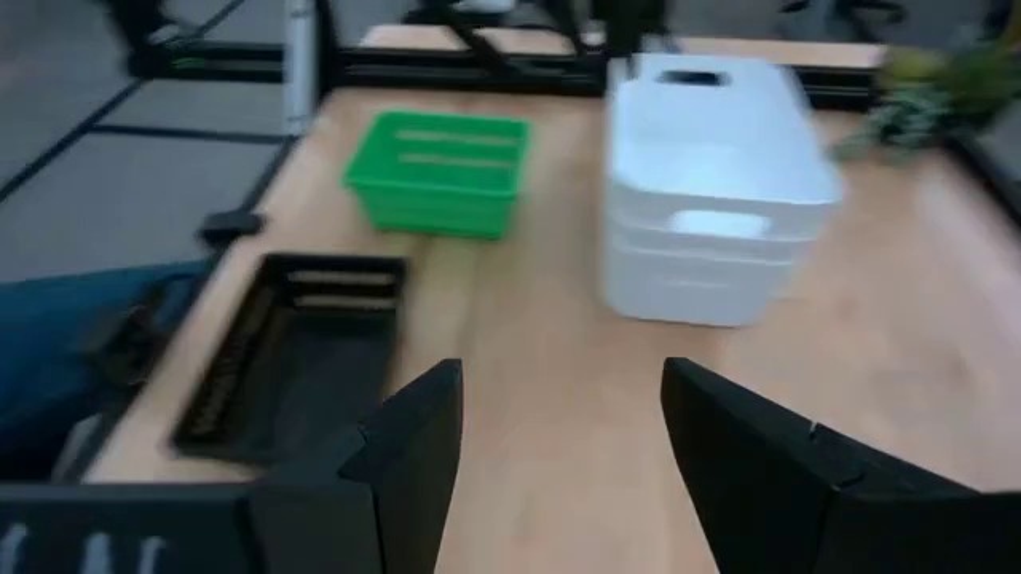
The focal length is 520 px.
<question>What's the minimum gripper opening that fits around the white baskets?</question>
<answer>Around 5.4 in.</answer>
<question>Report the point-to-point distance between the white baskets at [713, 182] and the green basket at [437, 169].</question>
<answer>Around 11.4 in.</answer>
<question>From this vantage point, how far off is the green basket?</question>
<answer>Around 20.4 in.</answer>
